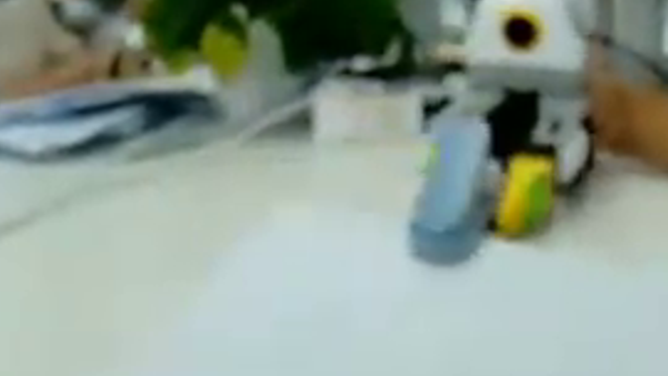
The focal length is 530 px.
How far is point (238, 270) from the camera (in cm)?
21.7
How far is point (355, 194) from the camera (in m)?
0.323
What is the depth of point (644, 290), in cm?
20.1
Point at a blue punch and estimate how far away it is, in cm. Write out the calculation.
Position in the image: (453, 199)
Opposite edges: (420, 188), (485, 190)
Apparent size = sqrt((485 - 420)^2 + (190 - 188)^2) = 65 px
Actual size: about 2.8 cm
Distance = focal length * actual size / apparent size = 530 * 2.8 / 65 = 22.8 cm
